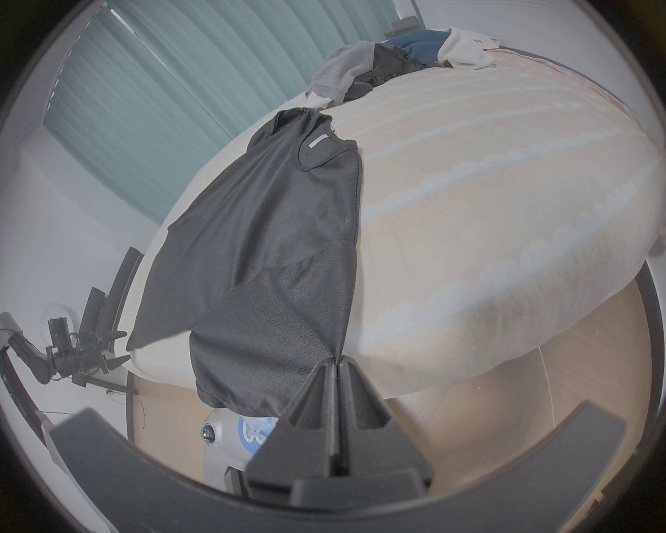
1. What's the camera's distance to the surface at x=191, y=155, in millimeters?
1293 mm
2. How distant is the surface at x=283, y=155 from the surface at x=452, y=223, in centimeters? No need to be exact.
25 cm
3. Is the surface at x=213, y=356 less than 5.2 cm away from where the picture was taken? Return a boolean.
false
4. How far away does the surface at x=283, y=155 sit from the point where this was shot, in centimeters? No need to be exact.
24 cm
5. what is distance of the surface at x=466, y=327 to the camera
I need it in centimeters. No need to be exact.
7 cm
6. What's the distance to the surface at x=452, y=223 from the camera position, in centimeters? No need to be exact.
9 cm
